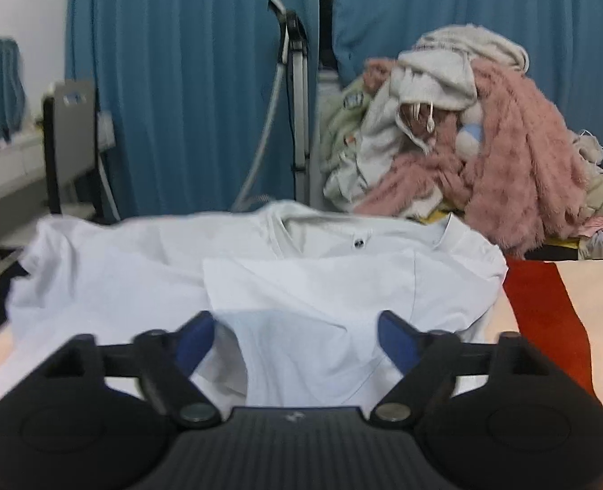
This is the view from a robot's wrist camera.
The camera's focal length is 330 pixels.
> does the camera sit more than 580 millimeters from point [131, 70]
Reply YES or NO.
YES
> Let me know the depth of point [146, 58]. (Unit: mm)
1261 millimeters
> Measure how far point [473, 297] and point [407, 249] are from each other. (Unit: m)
0.083 meters
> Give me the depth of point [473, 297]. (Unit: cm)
27.4 centimeters
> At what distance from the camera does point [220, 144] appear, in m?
1.412 meters
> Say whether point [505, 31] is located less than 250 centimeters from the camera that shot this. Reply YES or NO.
YES
